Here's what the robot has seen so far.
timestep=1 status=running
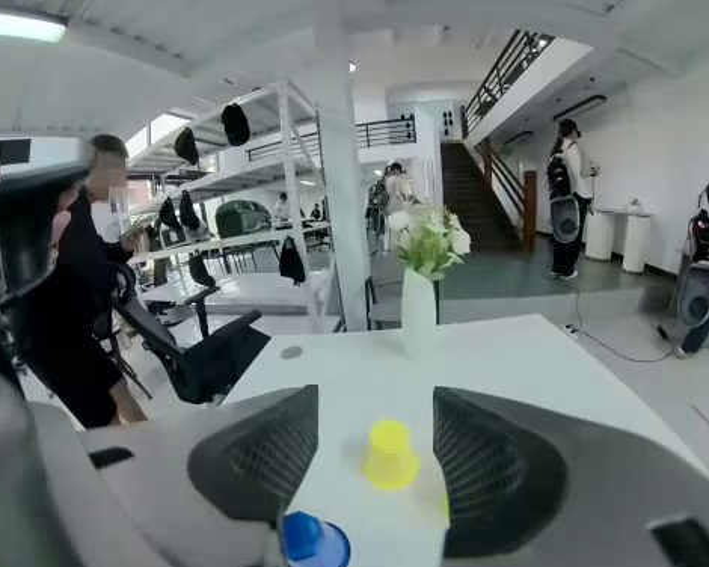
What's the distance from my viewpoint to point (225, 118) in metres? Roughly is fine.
1.0 m
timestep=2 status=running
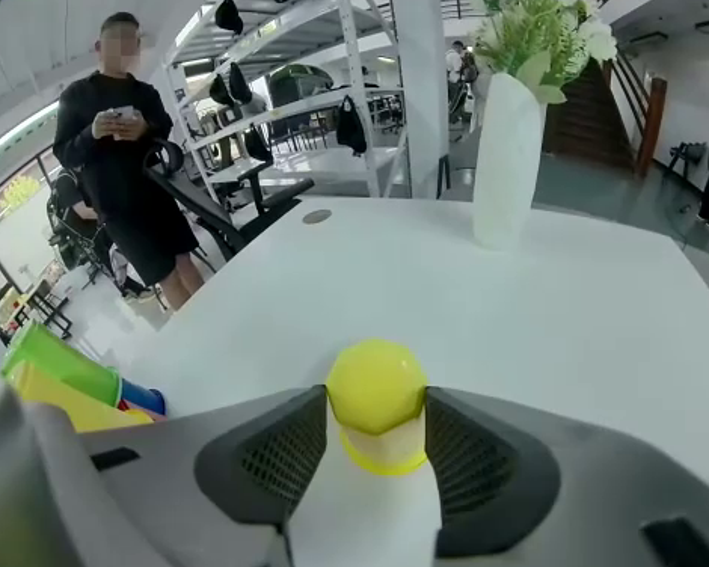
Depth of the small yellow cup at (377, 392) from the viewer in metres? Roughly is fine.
0.1 m
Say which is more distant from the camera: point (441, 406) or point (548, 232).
point (548, 232)
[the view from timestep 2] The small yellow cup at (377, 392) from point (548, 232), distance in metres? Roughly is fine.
0.3 m
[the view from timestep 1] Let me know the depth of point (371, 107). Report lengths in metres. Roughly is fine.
5.4 m
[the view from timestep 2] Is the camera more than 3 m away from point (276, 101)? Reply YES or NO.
NO
